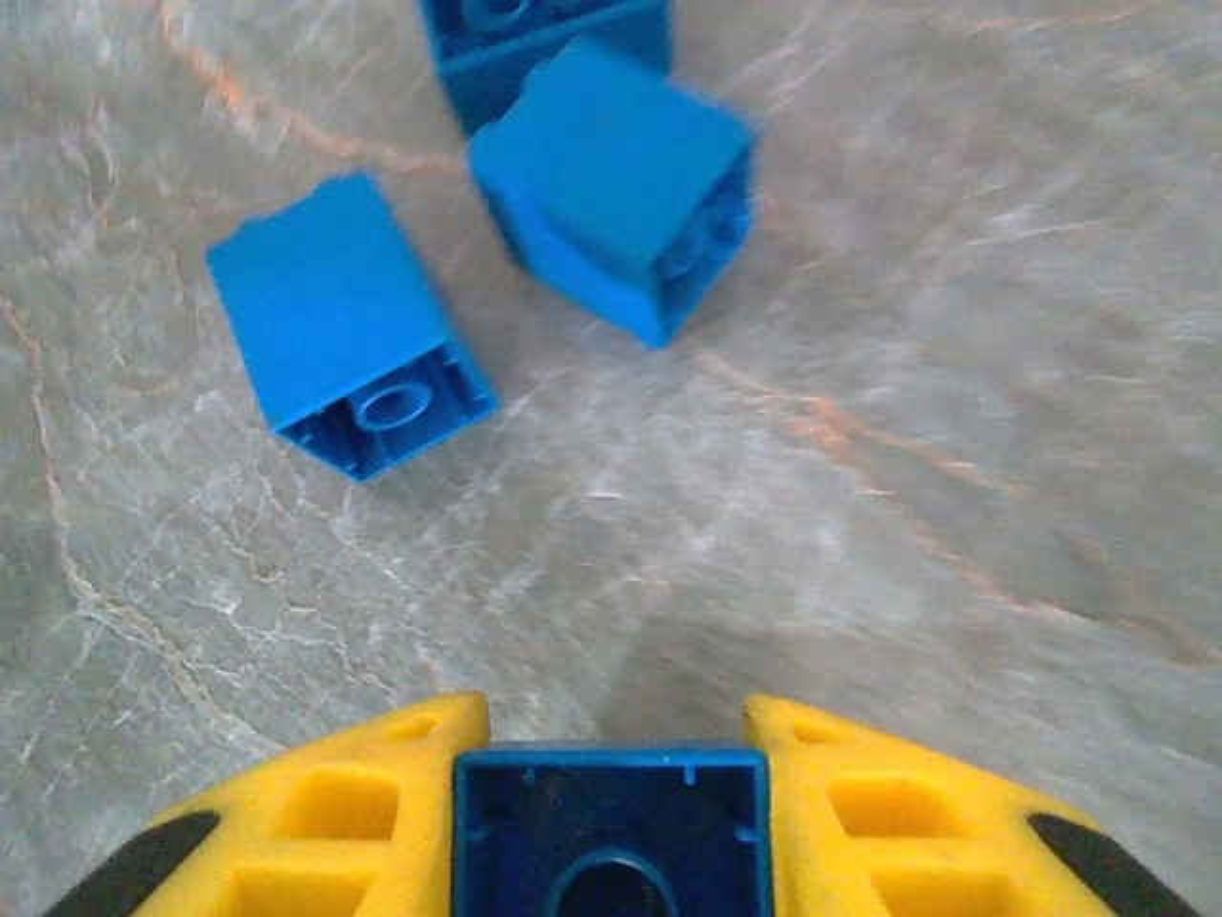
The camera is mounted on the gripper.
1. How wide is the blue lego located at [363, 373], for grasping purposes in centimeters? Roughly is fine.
3 cm
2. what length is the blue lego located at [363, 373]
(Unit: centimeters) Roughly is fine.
5 cm
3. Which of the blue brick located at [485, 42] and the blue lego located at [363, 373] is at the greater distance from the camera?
the blue brick
